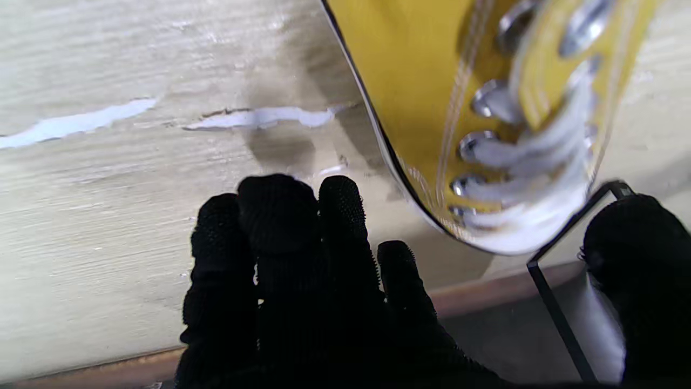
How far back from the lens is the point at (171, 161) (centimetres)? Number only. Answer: 12.8
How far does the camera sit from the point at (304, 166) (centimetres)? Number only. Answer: 14.6
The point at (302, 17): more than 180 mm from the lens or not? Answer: No.
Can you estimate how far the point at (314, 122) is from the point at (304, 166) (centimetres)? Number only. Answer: 2.8
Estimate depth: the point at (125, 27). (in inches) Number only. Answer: 3.3
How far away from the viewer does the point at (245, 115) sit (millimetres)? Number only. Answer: 115
